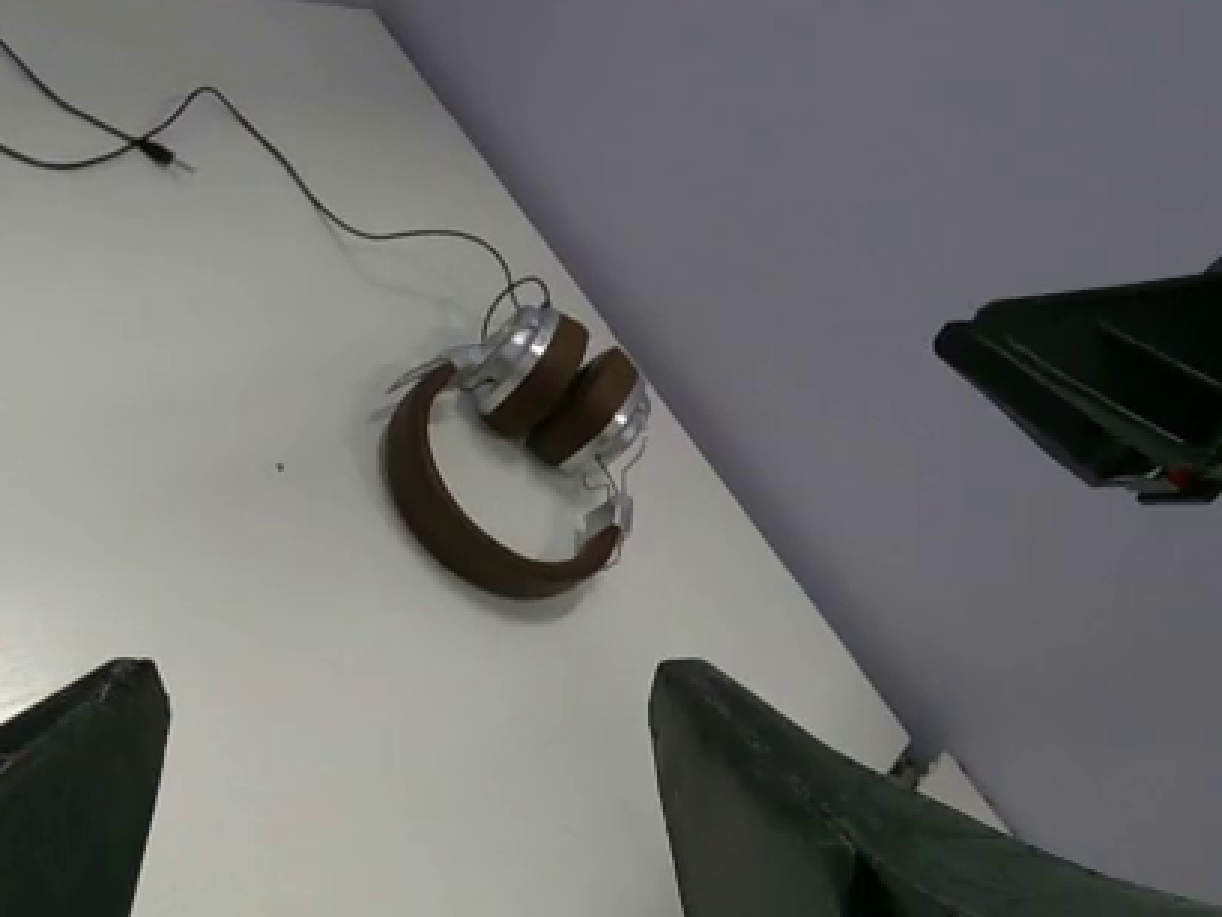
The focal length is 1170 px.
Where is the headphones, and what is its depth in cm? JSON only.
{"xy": [581, 413], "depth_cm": 67.5}
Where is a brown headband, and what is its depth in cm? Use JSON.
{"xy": [443, 527], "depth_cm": 61.5}
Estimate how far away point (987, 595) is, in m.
0.795
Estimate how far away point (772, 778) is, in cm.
9.9
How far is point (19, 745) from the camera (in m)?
0.110
